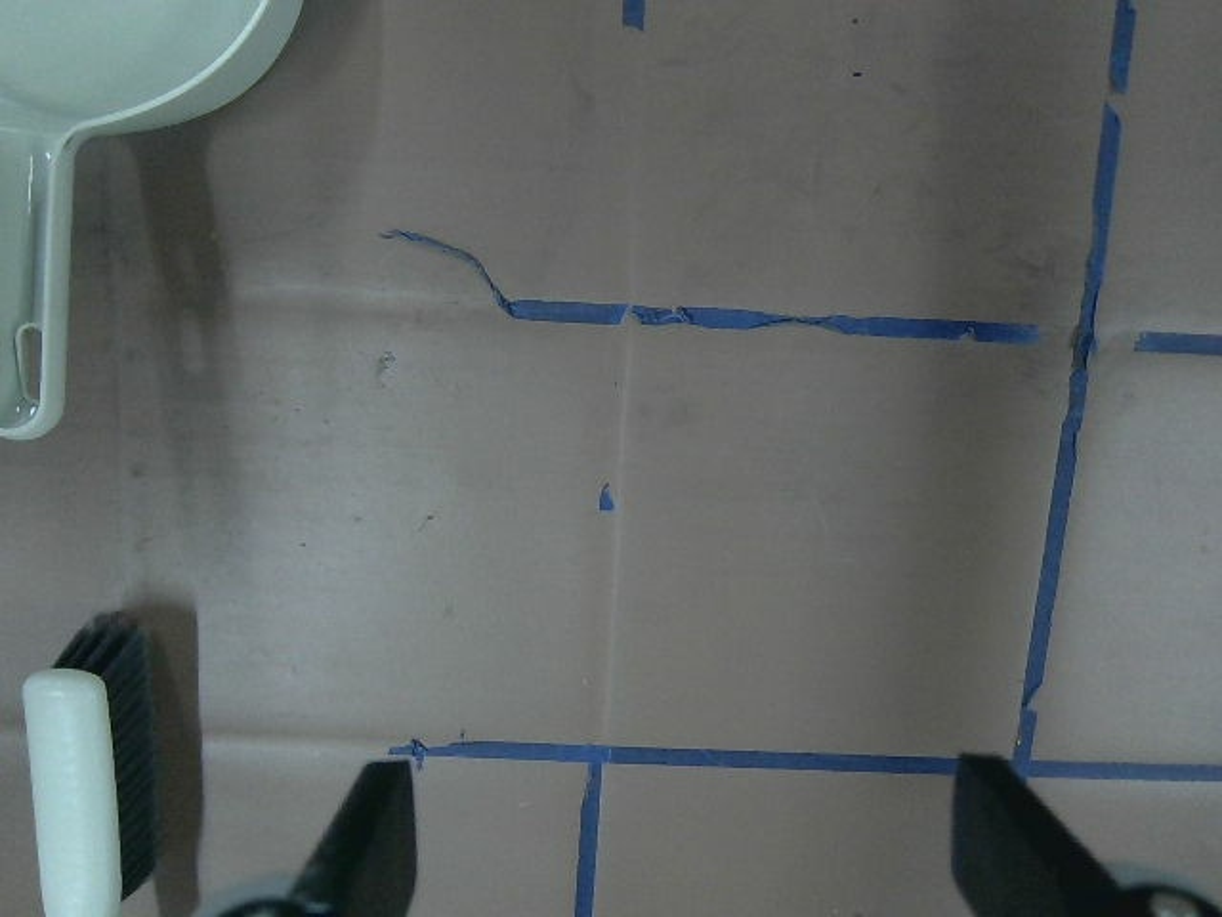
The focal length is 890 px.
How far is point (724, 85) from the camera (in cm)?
42.4
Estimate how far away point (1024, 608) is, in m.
0.477
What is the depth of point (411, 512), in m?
0.462
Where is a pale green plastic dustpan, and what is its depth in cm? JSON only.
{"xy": [90, 67], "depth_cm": 41.9}
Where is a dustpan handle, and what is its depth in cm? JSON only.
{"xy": [35, 163], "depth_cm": 36.3}
